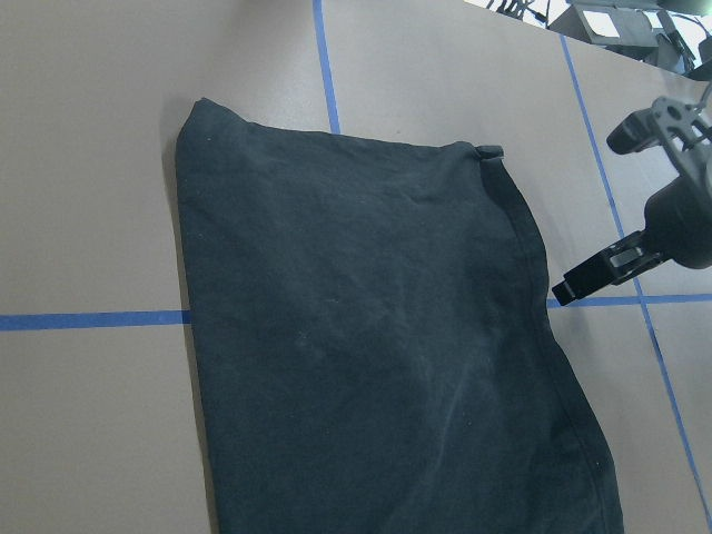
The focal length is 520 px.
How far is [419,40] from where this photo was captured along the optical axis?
59.6 cm

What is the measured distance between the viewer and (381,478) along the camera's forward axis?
0.395 m

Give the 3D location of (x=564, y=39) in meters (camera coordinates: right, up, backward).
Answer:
(0.304, 0.337, -0.756)

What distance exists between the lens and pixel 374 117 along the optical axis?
0.524 metres

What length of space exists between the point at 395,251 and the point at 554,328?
21.2 centimetres

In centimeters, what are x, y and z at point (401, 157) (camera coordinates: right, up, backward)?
(4.5, 11.3, -52.2)

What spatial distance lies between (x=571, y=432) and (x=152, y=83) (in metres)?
0.482

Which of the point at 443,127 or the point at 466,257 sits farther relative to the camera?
the point at 443,127

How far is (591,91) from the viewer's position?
29.28 inches

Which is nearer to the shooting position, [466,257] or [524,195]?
[466,257]

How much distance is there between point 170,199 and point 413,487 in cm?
29.1

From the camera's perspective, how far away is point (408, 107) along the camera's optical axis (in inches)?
21.77

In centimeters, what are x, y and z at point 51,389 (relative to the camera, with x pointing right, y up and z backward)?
(-18.8, -7.4, -31.8)

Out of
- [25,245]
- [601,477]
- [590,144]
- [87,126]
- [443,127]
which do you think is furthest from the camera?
[590,144]

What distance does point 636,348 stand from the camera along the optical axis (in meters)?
0.605

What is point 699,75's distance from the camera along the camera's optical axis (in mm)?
964

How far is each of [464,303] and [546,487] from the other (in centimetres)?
18.0

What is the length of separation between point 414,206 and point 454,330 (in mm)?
125

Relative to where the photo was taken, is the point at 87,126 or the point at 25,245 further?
the point at 87,126

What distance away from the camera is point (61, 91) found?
38.1 centimetres

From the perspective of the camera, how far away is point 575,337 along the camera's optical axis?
0.562 m

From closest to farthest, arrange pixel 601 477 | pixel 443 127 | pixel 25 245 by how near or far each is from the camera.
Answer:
pixel 25 245 → pixel 601 477 → pixel 443 127

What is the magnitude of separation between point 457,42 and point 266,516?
0.556 m
